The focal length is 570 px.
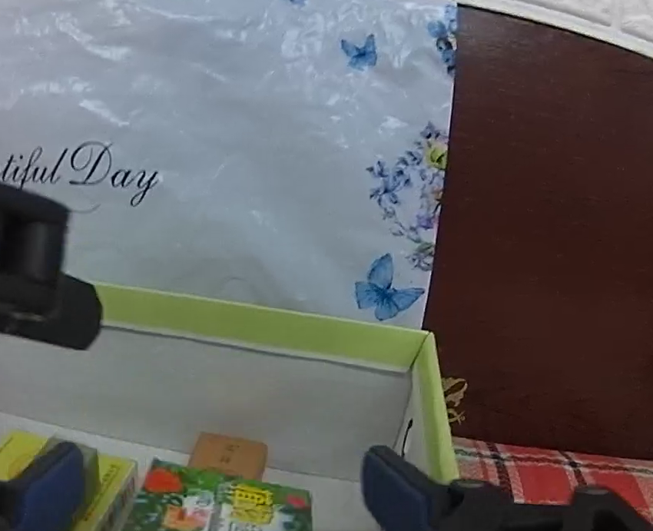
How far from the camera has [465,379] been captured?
325 millimetres

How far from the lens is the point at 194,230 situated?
309 mm

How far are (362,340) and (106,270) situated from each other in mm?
168

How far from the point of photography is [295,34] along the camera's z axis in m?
0.280

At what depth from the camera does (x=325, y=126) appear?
0.957 feet

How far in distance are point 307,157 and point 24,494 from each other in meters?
0.236

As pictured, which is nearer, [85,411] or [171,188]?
[85,411]

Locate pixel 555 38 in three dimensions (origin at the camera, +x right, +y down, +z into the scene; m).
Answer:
(0.126, -0.122, 0.273)

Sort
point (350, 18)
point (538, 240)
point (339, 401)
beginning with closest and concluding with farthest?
point (339, 401) < point (350, 18) < point (538, 240)

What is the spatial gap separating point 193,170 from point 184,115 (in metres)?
0.030

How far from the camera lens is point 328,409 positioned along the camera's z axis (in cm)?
25.1

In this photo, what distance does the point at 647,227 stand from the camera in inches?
11.55

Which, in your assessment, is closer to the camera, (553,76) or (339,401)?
(339,401)

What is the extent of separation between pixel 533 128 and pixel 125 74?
221mm

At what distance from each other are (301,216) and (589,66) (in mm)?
182

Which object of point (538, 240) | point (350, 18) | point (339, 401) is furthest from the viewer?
point (538, 240)

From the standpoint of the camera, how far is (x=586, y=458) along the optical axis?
1.030ft

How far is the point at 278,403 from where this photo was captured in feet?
0.824

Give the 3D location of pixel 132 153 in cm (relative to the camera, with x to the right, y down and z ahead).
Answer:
(-10.5, -6.4, 29.9)

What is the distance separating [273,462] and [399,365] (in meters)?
0.078

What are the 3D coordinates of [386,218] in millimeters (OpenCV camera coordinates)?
(32, -25, 302)

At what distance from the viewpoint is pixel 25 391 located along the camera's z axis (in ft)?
0.838

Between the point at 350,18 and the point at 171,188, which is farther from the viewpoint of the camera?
the point at 171,188
